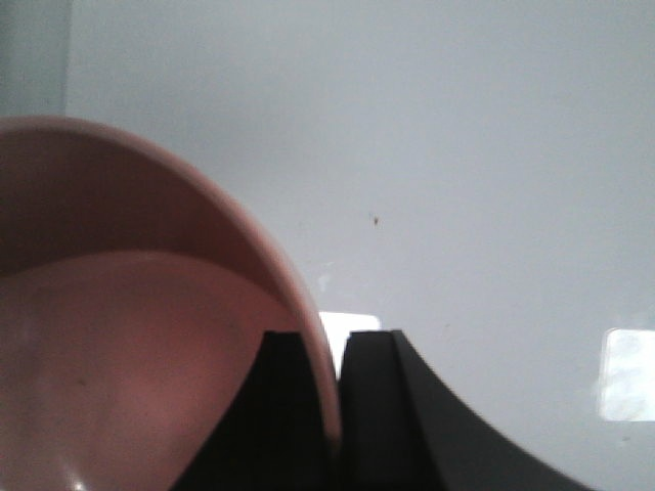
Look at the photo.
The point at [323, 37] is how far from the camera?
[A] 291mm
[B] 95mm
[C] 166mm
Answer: [A]
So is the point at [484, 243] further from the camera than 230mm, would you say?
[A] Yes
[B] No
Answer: [A]
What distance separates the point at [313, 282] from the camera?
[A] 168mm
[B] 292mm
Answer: [B]
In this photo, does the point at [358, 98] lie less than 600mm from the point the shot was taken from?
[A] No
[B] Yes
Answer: [B]
